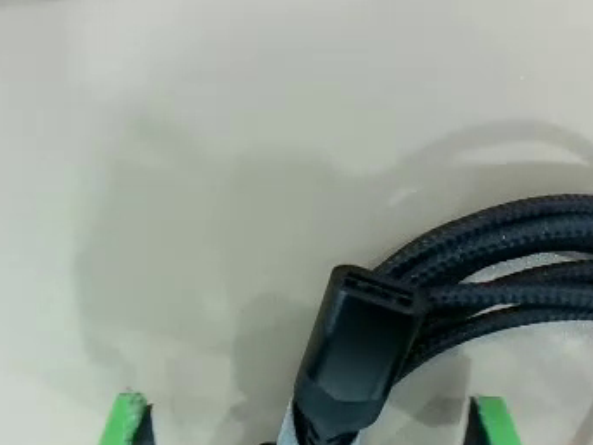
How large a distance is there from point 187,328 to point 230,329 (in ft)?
0.034

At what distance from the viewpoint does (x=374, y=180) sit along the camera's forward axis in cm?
13.3

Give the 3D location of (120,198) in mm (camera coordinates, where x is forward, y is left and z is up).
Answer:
(133, 38, 6)

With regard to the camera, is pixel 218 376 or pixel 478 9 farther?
pixel 218 376

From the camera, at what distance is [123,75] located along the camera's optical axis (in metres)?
0.124

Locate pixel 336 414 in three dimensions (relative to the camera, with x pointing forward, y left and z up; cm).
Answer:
(11.7, -0.8, -3.7)

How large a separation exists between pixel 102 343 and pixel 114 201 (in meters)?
0.037

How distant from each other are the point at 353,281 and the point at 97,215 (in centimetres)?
6.1

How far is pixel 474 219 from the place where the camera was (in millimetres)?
123

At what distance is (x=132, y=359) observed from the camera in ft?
0.484

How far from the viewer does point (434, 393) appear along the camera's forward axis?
152 millimetres

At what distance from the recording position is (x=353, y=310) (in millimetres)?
107

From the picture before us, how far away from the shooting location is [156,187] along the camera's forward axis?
0.132 meters

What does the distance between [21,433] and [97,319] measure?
4.8 centimetres

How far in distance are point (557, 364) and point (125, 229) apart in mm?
112

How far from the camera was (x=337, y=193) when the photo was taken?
0.438 feet

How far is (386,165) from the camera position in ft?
0.432

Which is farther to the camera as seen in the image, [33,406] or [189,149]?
[33,406]

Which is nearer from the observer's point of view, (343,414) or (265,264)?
(343,414)

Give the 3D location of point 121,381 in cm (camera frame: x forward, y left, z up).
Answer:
(15.0, 4.4, -4.0)

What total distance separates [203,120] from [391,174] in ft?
0.135
